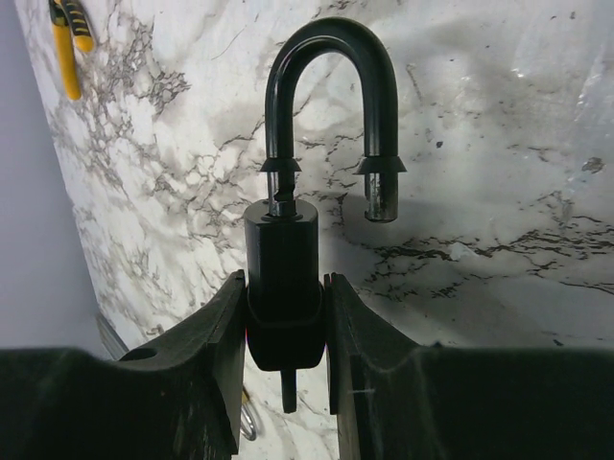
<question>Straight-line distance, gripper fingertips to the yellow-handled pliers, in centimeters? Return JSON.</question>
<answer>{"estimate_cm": 34.4}</answer>
